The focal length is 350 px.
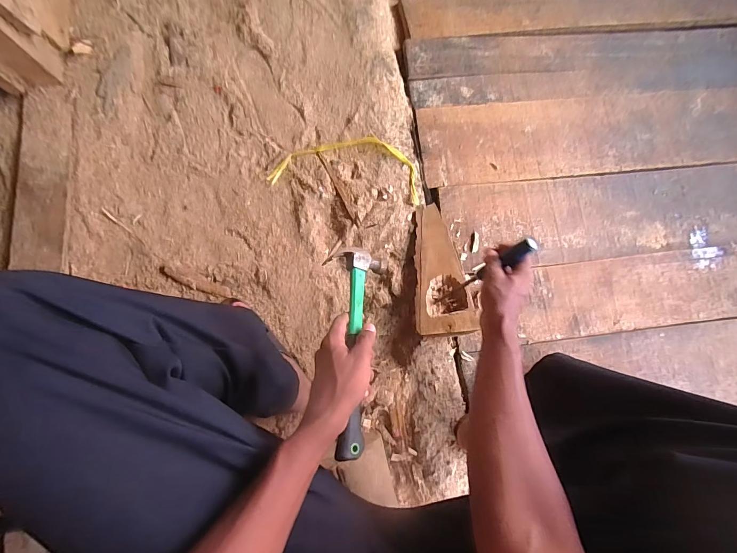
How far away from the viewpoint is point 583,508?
35.1 centimetres

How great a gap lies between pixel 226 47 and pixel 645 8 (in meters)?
0.998

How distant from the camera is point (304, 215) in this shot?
73.8cm

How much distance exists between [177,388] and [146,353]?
0.045 metres

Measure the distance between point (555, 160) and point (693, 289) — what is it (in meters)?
0.386

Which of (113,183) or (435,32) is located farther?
(435,32)

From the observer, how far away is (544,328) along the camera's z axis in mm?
704

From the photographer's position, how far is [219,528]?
0.301 metres

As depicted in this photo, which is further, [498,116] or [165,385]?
[498,116]

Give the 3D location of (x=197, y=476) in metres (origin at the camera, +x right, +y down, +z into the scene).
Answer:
(-0.153, 0.179, 0.317)

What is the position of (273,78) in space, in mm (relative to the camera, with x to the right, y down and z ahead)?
(-212, -440, 790)

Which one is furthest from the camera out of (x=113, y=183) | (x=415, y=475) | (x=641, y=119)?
(x=641, y=119)

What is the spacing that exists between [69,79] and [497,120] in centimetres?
91.2

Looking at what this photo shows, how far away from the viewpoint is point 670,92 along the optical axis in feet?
2.661

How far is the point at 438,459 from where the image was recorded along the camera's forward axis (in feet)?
2.104

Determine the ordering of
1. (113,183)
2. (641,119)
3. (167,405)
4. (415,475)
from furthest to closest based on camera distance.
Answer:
(641,119), (113,183), (415,475), (167,405)

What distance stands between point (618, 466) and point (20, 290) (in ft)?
1.770

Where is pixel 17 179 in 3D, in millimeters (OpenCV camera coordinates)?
(-689, -191, 696)

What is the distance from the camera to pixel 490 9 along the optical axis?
0.827m

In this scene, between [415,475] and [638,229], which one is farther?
[638,229]

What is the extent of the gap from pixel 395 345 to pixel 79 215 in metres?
0.676

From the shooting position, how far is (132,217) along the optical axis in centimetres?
72.2

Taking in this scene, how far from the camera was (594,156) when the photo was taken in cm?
78.0
